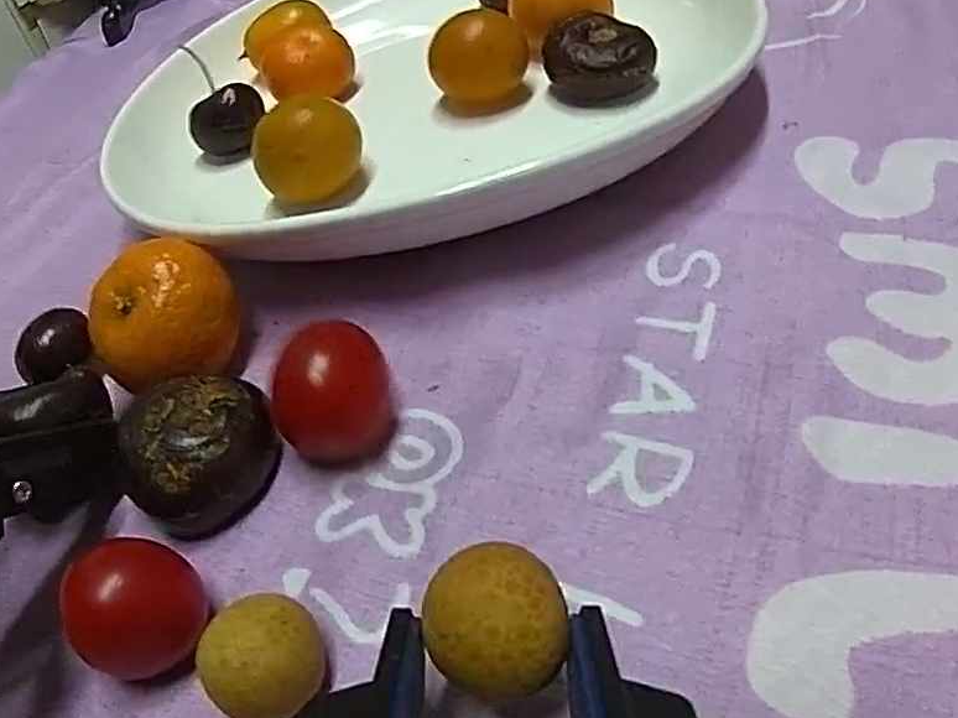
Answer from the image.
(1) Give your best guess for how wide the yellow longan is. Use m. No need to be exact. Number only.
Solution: 0.02
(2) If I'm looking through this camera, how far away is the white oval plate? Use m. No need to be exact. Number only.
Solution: 0.18
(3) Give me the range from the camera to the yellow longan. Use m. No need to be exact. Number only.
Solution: 0.11
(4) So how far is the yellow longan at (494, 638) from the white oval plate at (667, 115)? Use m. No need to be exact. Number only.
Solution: 0.14
